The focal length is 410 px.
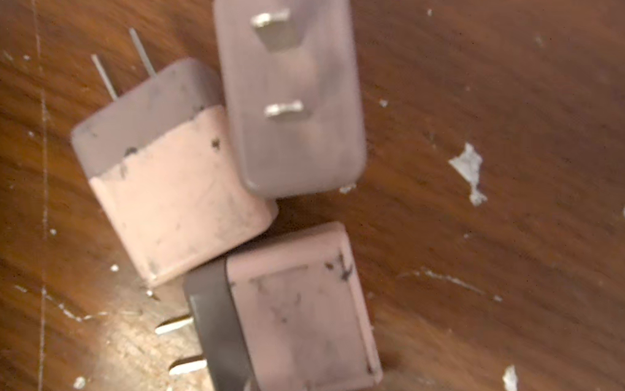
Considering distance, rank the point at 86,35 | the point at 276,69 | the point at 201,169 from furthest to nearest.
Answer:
the point at 86,35 > the point at 201,169 > the point at 276,69

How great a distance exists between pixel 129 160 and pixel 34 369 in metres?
0.092

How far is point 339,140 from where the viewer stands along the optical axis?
3.23 inches

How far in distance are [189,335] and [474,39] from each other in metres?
0.118

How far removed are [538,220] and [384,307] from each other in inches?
1.91

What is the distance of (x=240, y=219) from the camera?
10.3 centimetres

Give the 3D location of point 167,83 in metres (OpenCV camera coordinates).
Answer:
(-0.036, -0.026, 0.099)

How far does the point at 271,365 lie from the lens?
102 mm

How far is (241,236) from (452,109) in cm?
6.9

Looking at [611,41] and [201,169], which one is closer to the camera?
[201,169]

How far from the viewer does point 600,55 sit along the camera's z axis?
0.412 feet

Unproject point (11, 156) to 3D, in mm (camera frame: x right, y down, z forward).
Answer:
(-102, -13, 125)

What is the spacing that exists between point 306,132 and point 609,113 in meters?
0.092

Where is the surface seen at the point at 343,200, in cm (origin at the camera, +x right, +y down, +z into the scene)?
(0.8, 0.2, 12.8)

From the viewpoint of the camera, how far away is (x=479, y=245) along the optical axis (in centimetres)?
13.0

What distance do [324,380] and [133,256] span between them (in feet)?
0.189

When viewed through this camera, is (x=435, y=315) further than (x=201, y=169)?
Yes

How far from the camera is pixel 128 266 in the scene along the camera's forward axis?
12.9 cm

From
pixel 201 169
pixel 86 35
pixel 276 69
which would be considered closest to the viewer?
pixel 276 69

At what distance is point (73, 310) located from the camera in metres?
0.130

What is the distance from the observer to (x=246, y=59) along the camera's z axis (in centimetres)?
8.0

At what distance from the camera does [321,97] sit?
0.265ft

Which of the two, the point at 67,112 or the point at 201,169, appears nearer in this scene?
the point at 201,169
